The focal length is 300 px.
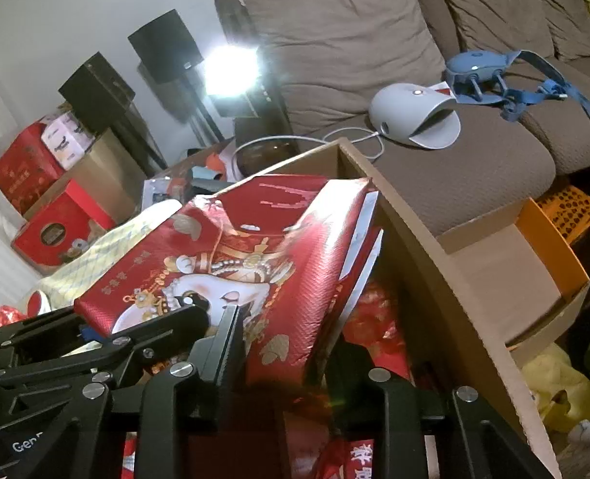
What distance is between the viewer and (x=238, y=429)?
14.3 centimetres

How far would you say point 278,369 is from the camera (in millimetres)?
95

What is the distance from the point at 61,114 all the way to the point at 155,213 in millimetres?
680

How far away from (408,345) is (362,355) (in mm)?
190

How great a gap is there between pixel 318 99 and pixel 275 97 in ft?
0.73

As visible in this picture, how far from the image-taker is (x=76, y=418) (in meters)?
0.05

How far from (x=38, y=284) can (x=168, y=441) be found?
0.66 m

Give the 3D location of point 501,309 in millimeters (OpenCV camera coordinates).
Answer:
(424, 143, 491)

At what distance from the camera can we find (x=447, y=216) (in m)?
0.51

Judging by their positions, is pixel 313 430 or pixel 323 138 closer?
pixel 313 430

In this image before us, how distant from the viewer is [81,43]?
2.455 ft

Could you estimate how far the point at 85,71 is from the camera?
0.61 metres

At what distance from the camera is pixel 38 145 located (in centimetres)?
63.6

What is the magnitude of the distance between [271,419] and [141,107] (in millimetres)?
1251

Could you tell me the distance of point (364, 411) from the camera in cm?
6.9

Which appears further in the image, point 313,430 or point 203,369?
point 313,430

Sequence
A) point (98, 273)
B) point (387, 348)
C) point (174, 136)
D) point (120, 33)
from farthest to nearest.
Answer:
1. point (174, 136)
2. point (120, 33)
3. point (98, 273)
4. point (387, 348)

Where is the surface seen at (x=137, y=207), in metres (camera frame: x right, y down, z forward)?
(-0.523, -0.108, 0.891)

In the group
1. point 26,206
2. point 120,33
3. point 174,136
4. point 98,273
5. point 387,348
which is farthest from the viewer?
point 174,136

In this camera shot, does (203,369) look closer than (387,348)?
Yes

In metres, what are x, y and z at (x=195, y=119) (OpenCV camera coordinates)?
(-0.409, -0.502, 1.119)

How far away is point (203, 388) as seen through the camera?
0.240 feet

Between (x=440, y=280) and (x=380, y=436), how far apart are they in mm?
146
